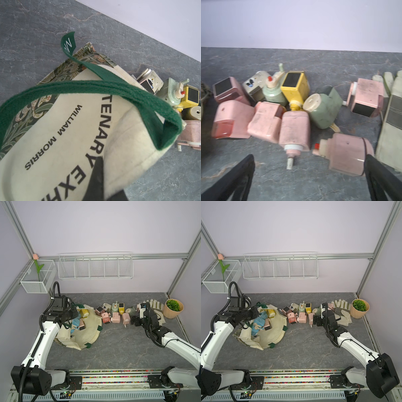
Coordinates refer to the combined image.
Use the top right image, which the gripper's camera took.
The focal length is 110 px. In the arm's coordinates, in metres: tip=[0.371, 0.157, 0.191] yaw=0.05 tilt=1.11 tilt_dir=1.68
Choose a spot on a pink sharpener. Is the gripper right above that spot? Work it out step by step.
Pink sharpener: at (347, 153)
Going straight down, the gripper lands at: (317, 178)
Offset right in the image ≈ 0.051 m
Offset up in the image ≈ 0.025 m
Image right, in the arm's axes = (cos(yaw), sin(yaw)) = (cos(0.05), sin(0.05)) = (0.999, 0.050)
Image up, in the arm's axes = (-sin(yaw), cos(yaw)) = (-0.050, 0.999)
Move = offset right × image right + offset up × image up = 0.051 × (0.999, 0.050) + 0.025 × (-0.050, 0.999) = (0.050, 0.028) m
New position = tip + move = (0.371, 0.157) + (0.050, 0.028) = (0.421, 0.185) m
Length of the move = √(0.050² + 0.028²) = 0.057 m
Lined up (within 0.02 m)? 0.057 ≥ 0.02, so no
